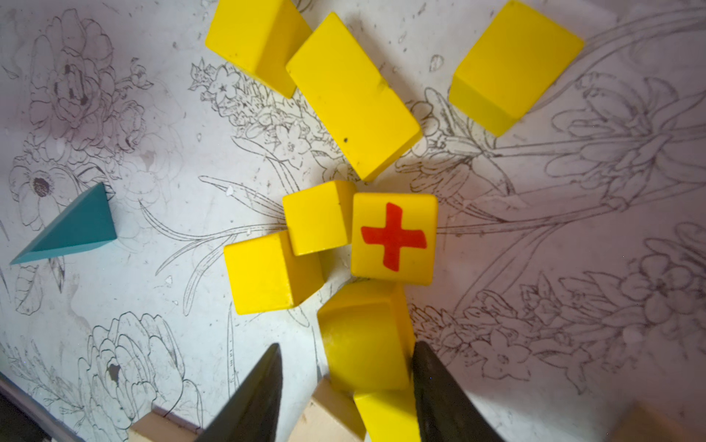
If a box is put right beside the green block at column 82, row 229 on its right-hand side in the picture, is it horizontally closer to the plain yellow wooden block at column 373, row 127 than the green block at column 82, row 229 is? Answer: Yes
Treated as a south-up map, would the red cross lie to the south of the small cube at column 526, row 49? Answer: No
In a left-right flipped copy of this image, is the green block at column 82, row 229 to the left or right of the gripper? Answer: Right
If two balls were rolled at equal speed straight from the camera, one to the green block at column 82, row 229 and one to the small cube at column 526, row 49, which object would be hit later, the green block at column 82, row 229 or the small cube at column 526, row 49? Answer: The green block
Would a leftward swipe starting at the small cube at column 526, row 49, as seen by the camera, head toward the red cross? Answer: Yes
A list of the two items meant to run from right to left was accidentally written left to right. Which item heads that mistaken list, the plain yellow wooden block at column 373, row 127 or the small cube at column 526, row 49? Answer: The plain yellow wooden block
